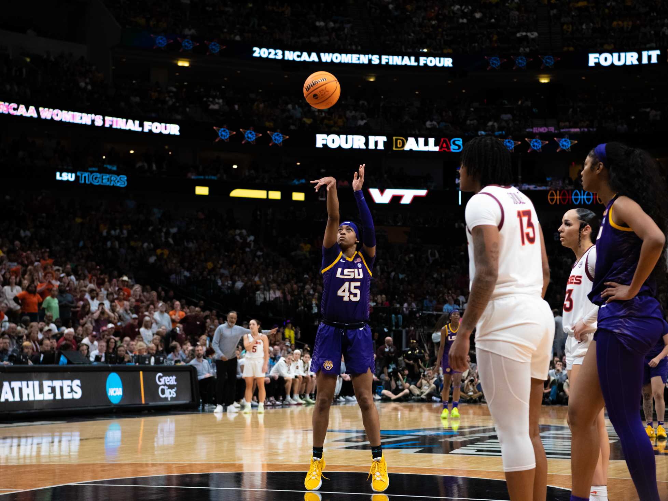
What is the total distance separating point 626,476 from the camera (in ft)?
26.5

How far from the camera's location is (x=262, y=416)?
1777 centimetres

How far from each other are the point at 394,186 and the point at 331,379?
114 ft

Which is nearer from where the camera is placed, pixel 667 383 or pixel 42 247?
pixel 667 383

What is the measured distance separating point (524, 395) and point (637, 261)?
1.20m

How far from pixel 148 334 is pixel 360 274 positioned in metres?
13.3

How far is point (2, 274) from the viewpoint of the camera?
69.4 feet

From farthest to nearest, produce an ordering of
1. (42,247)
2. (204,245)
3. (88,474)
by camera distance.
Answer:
(204,245), (42,247), (88,474)

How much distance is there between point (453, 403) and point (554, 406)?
5264mm

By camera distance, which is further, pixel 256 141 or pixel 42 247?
pixel 256 141

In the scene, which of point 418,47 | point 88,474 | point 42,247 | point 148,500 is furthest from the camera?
point 418,47

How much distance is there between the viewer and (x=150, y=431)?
13.3 m

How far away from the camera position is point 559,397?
2154cm

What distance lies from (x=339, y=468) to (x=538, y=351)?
180 inches

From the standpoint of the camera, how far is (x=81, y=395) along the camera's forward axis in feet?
53.2

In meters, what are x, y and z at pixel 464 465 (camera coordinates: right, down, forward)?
(1.44, 2.37, 8.95)

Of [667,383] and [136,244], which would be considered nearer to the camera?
[667,383]

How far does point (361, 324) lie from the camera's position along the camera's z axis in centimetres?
787

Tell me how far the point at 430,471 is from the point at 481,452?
202 centimetres

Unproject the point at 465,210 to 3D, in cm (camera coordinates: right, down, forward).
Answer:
(70, -21, 430)

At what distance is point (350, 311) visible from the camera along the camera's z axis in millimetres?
7788

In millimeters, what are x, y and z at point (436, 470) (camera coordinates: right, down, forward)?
(1077, 2308, 8520)

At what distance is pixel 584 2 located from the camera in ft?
147
